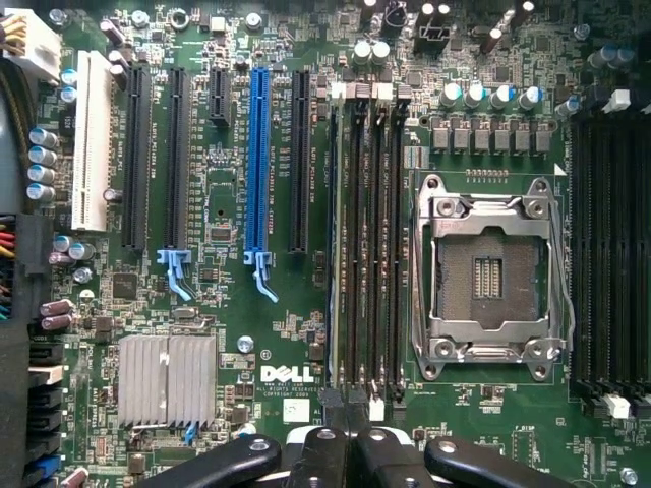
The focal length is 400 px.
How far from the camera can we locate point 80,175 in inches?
7.49

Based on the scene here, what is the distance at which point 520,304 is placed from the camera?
0.203 metres

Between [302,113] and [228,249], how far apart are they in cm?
7.8

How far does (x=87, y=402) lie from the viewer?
20.1 cm

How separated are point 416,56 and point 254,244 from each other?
5.09 inches

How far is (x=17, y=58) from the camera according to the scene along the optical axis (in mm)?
183

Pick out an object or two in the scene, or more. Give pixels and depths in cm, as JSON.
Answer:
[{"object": "empty socket", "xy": [488, 270], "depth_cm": 20.3}]

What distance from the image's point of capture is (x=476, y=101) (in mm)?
201

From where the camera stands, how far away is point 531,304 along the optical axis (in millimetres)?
203

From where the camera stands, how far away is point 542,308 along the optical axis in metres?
0.203

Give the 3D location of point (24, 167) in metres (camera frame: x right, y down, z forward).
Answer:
(-0.152, -0.041, 0.200)

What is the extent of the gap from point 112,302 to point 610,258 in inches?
10.11

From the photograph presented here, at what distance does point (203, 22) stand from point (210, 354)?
6.69 inches

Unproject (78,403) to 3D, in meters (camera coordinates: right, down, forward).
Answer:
(-0.125, 0.078, 0.201)

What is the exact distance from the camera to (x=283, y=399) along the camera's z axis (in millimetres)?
203
